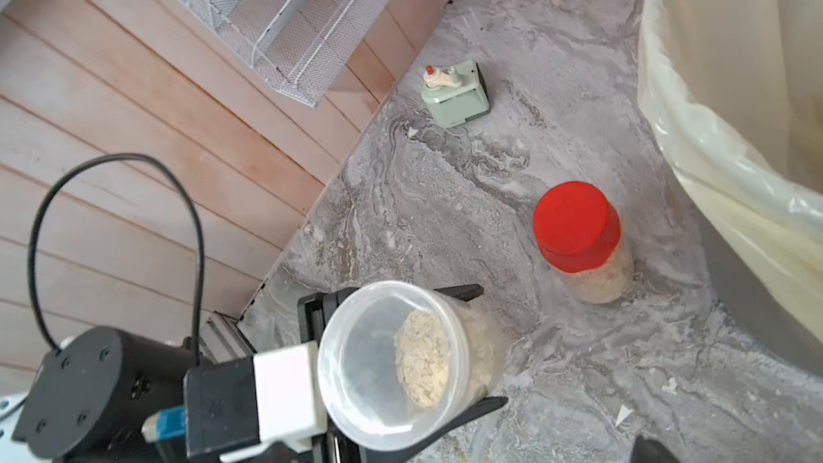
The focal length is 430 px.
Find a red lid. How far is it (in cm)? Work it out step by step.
Location: (575, 214)
Edge pixels: (565, 183), (587, 269)
Apparent size = sqrt((587 - 565)**2 + (269 - 183)**2) = 89 px
Real size ~ 7.1 cm
Depth = focal length * real size / apparent size = 430 * 7.1 / 89 = 34.3 cm
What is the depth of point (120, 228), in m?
0.61
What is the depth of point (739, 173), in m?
0.16
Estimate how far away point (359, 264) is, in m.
0.63
